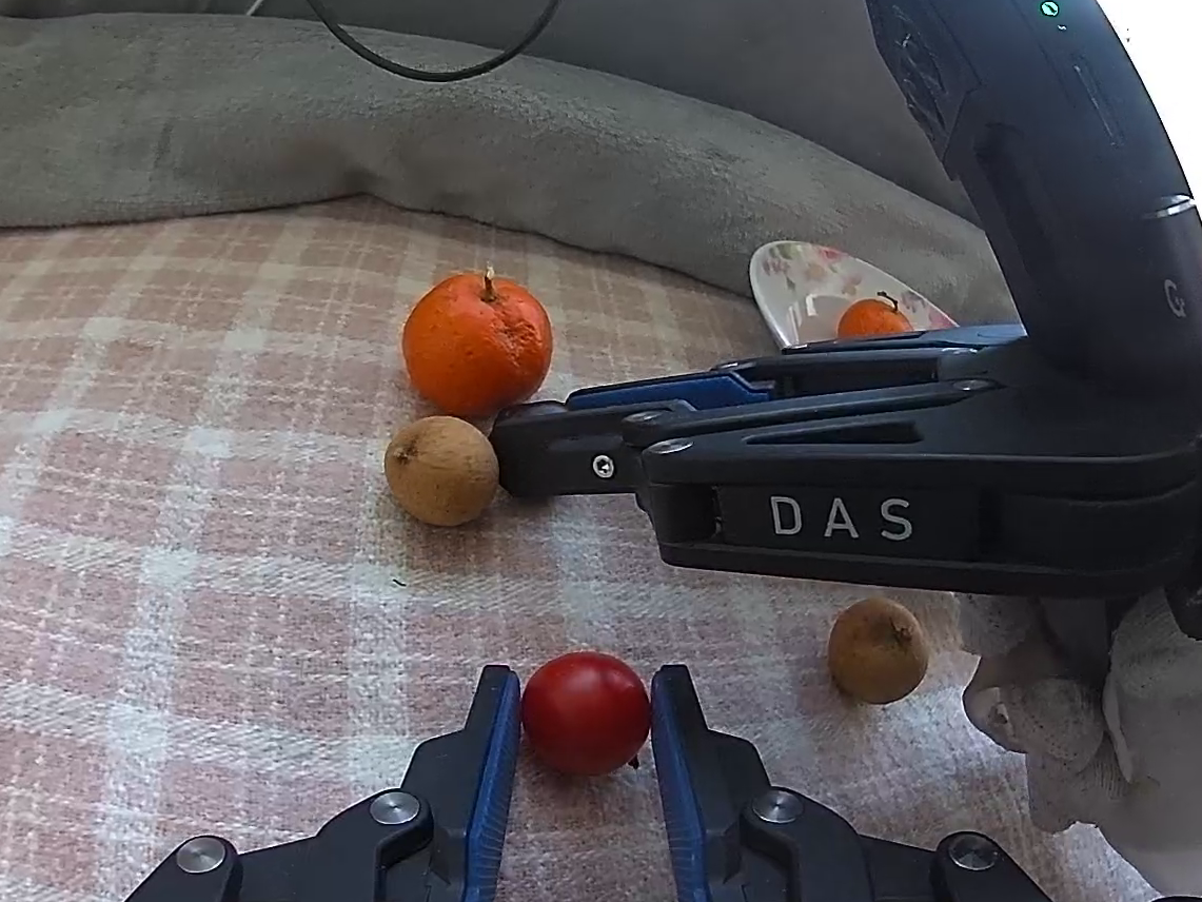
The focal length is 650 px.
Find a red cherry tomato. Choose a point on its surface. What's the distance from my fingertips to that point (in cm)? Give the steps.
Where the fingertips would meet: at (584, 687), depth ~ 13.1 cm
Red cherry tomato: at (584, 704), depth ~ 11.7 cm
Ahead = object depth - fingertip depth = 11.7 - 13.1 = -1.4 cm
Right of the fingertips ~ 0.0 cm
Down from the fingertips ~ 0.0 cm
Straight-line distance = sqrt(ahead**2 + right**2 + down**2) = sqrt((-1.4)**2 + 0.0**2 + 0.0**2) = 1.4 cm
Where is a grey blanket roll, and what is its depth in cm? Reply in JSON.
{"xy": [302, 119], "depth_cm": 18.8}
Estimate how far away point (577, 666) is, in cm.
12.2
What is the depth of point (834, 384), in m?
0.15
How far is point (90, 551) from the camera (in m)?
0.11
